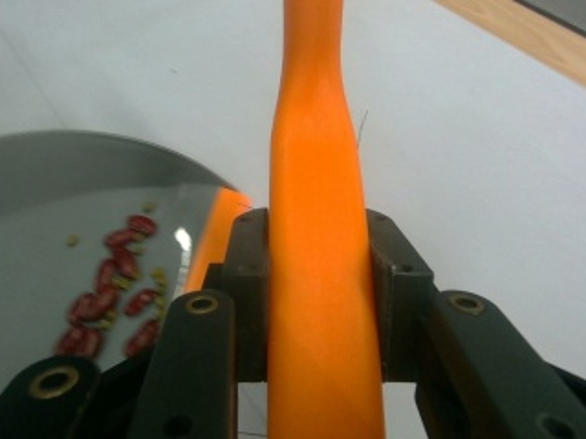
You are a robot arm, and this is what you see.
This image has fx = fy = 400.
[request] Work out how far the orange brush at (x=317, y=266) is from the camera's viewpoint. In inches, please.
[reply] 3.3
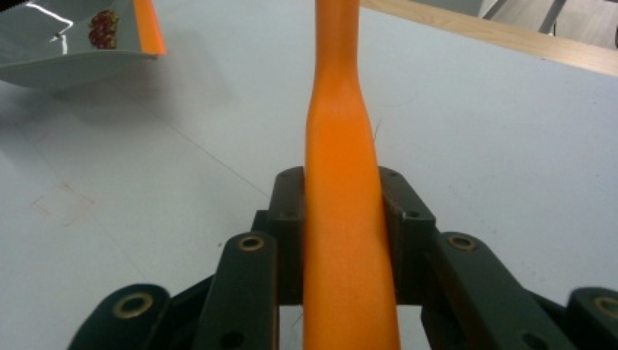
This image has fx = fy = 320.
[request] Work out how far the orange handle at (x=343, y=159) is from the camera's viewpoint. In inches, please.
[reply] 3.7
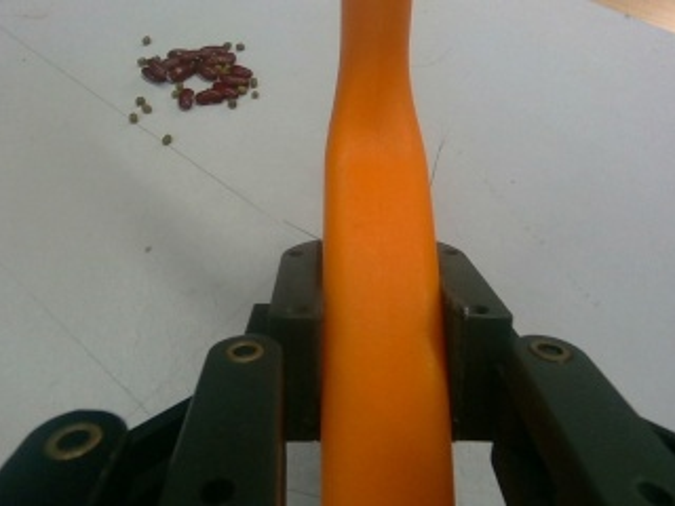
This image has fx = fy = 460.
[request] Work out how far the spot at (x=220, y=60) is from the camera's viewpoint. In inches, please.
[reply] 10.5
